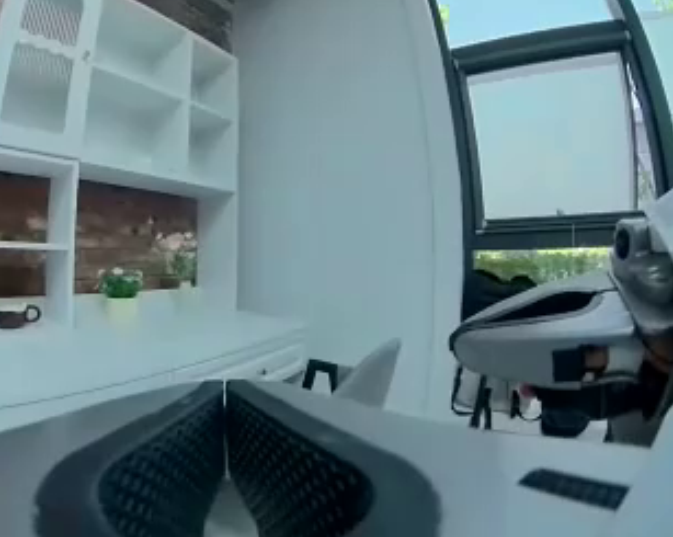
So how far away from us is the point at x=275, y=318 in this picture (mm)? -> About 1239 millimetres
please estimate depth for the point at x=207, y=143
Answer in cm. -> About 133.6 centimetres
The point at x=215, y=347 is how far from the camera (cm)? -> About 81.9 centimetres
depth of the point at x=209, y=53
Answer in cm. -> About 115.7 centimetres
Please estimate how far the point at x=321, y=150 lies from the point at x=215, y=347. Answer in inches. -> About 39.3 inches
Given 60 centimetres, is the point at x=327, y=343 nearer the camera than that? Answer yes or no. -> No
